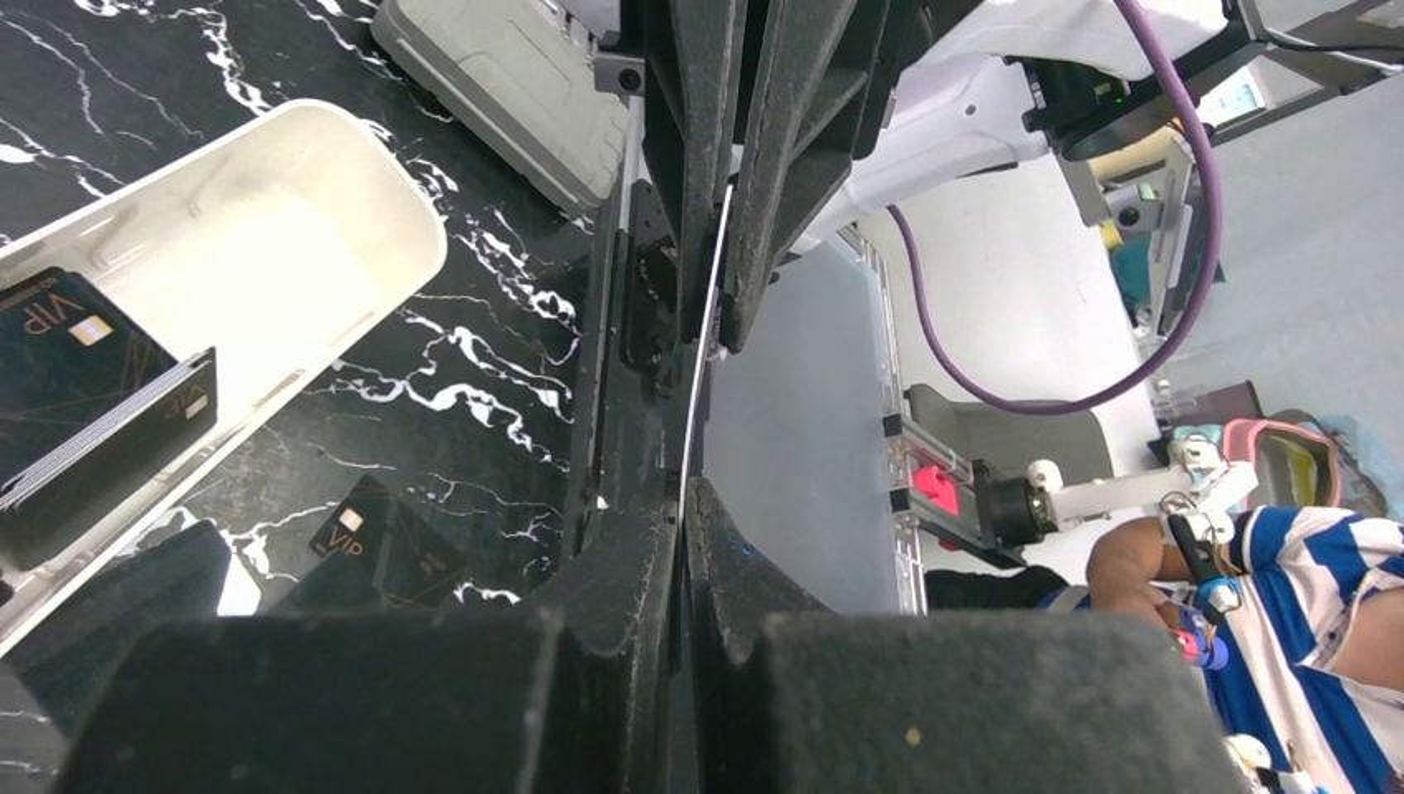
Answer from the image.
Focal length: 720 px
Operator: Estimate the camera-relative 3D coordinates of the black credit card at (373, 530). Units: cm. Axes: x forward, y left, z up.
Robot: (39.7, 17.6, -7.0)
